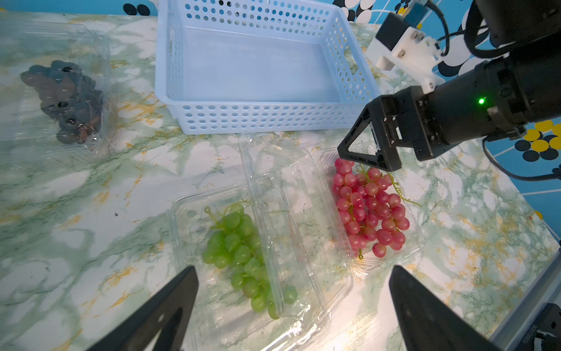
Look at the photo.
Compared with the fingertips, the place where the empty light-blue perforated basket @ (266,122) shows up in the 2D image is higher.
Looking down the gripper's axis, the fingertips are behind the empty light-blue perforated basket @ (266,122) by 25.3 cm.
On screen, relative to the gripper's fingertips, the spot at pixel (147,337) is lower.
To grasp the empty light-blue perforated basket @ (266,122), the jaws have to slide left.
